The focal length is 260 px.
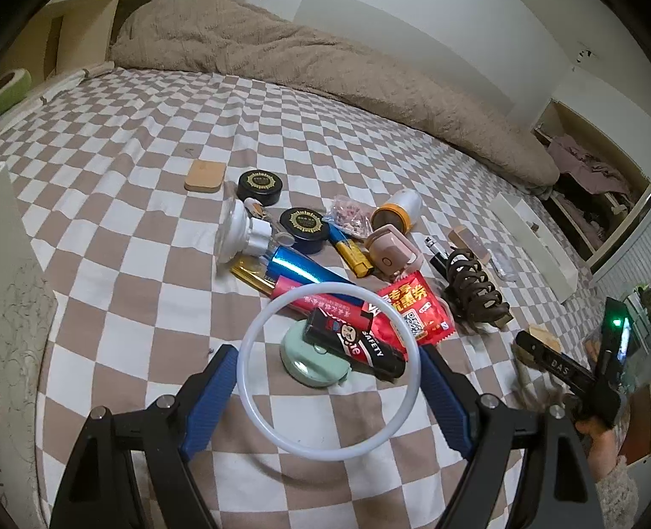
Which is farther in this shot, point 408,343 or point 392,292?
point 392,292

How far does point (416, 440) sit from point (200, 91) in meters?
0.66

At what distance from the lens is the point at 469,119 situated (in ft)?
2.39

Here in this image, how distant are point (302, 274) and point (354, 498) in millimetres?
163

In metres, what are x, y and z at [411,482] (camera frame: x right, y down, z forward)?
(0.060, 0.148, 0.125)

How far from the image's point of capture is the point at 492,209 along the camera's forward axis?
1.807 feet

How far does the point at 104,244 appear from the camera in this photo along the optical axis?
0.16 m

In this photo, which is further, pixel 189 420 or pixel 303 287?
pixel 303 287

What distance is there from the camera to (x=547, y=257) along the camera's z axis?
1.442ft

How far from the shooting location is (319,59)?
0.61 meters

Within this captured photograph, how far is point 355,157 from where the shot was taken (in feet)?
1.36

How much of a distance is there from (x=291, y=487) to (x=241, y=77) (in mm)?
809

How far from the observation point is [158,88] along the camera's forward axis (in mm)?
375

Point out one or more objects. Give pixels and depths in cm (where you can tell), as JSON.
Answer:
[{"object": "checkered bed cover", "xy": [136, 224], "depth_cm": 18.8}, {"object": "red packet", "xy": [414, 312], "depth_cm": 20.7}, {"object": "shiny blue tube", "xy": [304, 267], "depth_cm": 20.0}, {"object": "mint green round case", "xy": [304, 361], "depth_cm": 15.8}, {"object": "black tube", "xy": [357, 349], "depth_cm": 16.8}, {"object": "thin white ring", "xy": [328, 379]}]

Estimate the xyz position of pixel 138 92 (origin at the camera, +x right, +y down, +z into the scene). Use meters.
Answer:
(-0.373, -0.354, 0.338)

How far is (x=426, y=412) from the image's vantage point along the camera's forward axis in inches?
6.57

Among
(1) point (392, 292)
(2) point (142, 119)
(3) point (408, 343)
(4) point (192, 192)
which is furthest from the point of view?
(2) point (142, 119)

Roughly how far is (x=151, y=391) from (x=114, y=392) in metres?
0.03
